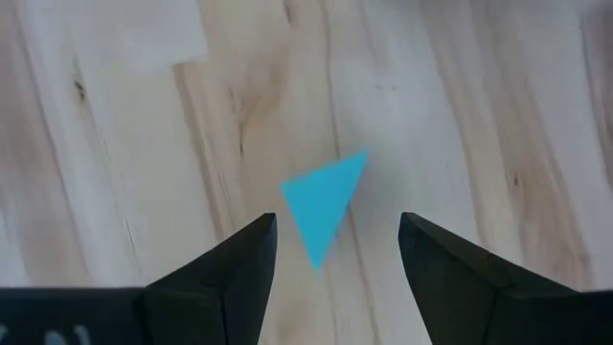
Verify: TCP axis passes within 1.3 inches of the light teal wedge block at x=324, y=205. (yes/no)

Yes.

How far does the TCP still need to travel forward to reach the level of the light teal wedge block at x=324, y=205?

0.052 meters.

